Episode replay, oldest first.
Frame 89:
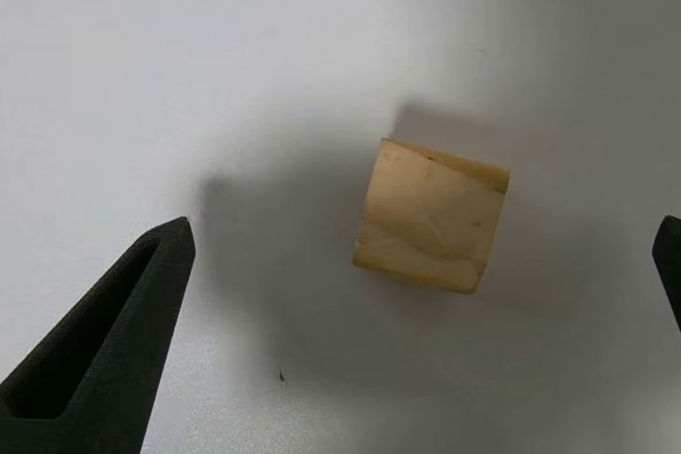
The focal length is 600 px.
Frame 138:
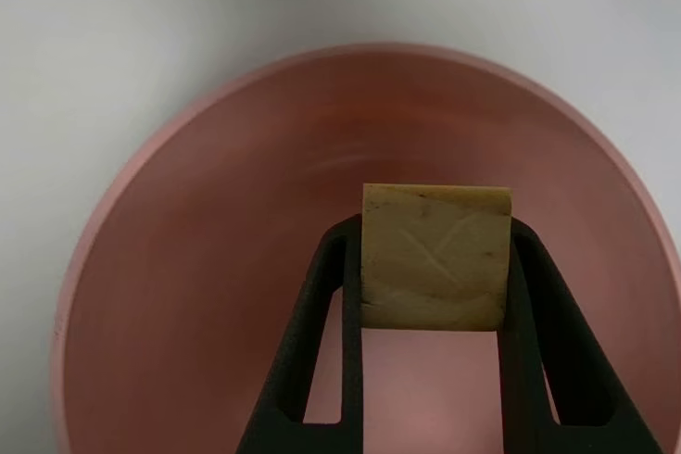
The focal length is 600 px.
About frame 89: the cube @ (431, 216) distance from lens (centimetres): 11
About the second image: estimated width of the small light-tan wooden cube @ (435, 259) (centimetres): 3
